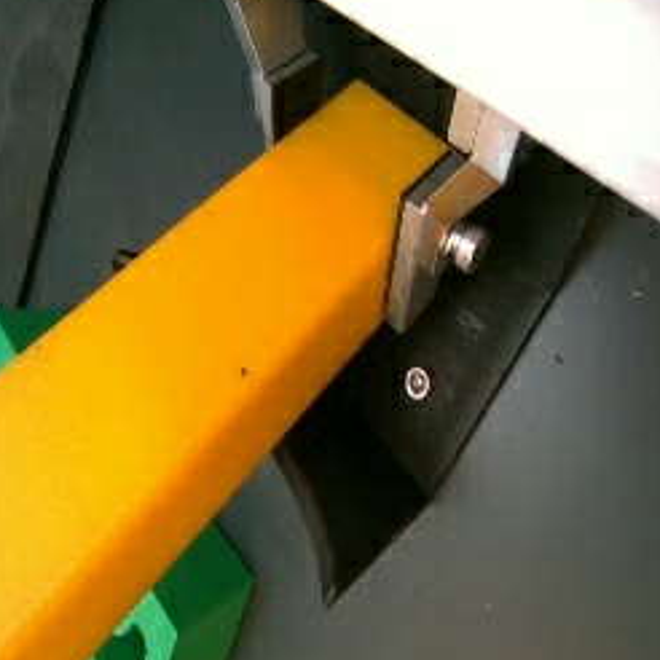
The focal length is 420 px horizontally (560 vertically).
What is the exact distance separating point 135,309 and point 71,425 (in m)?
0.026

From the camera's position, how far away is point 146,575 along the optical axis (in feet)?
0.331

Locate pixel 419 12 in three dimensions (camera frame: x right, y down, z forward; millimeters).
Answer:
(16, -43, 75)

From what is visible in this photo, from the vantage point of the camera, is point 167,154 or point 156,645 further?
point 167,154

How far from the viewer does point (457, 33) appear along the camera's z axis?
0.237 ft

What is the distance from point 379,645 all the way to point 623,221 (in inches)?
6.01

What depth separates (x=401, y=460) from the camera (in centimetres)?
16.7

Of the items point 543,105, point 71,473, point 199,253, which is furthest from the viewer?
point 199,253

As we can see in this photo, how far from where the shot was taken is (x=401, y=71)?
0.150 m

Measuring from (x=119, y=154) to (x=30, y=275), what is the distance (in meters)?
0.139

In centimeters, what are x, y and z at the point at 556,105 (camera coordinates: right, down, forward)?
(3.6, -2.7, 6.7)

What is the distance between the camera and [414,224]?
0.114 metres

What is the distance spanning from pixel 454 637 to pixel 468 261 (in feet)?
0.374

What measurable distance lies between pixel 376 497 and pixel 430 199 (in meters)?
0.074

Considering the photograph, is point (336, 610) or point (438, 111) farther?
point (336, 610)

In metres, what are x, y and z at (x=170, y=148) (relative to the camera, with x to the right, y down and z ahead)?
(-0.099, -0.084, 0.255)

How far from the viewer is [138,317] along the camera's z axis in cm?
10.9

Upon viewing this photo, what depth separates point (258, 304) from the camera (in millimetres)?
113

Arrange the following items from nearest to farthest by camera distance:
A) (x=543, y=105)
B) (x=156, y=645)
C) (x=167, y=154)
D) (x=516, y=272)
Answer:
(x=543, y=105) < (x=516, y=272) < (x=156, y=645) < (x=167, y=154)

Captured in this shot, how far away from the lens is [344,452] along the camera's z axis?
0.150 metres

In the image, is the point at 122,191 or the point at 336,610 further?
the point at 122,191

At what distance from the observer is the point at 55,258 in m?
0.332

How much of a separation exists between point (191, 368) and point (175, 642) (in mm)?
121
